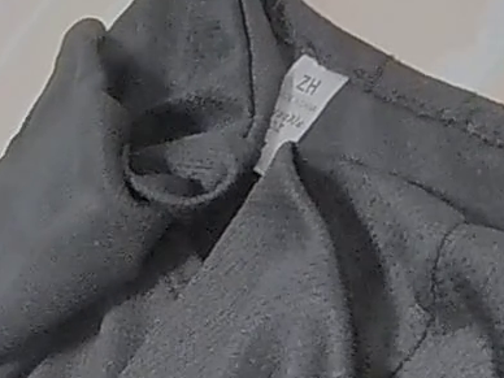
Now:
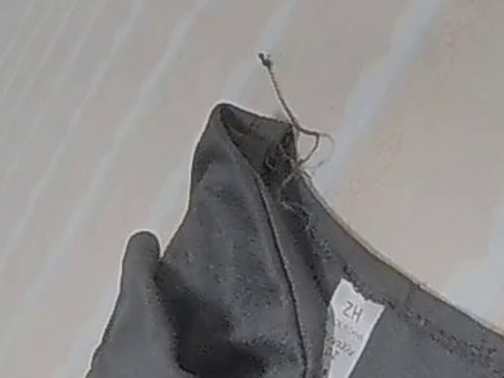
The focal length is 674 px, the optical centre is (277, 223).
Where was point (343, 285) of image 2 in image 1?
[304, 59]
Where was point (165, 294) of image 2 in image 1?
[103, 57]
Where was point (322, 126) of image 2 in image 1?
out of view
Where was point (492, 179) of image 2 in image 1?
out of view
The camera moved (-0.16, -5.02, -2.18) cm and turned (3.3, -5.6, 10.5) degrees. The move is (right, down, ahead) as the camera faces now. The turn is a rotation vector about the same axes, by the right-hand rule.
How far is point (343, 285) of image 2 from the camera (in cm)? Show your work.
In image 1: (304, 59)
Lens distortion: small
With the camera's turn undone = (304, 59) rotated by (-3.3, 5.6, -10.5) degrees = (343, 90)
Shift in y = 90 - 285 = -195 px
Pixels from centre = 90 - 223 = -133 px
Depth = (focal length · move down - pixels from centre · move ahead) / shift = (674 · (-5.02) - (-133) · (-2.18)) / (-195) = (-3383.48 - 289.94) / (-195) = -3673.42 / (-195) = 18.8 cm
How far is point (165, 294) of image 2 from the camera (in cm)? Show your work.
In image 1: (103, 57)
Lens distortion: too large to triangulate
Estimated depth ≈ 22.7 cm
